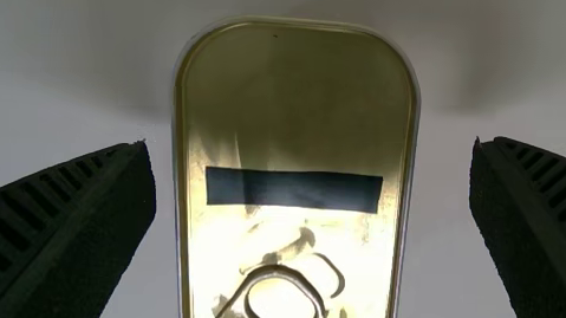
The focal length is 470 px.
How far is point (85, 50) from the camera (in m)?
0.15
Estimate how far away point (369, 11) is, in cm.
14.8
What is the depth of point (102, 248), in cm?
8.9
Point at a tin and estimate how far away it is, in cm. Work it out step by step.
Pixel: (299, 106)
Opposite edges: (175, 200), (406, 215)
Span in pixels = √((406 - 175)² + (215 - 200)²) = 231 px
Actual span ≈ 5.8 cm
Depth = focal length · actual span / span in pixels = 470 · 5.8 / 231 = 11.8 cm
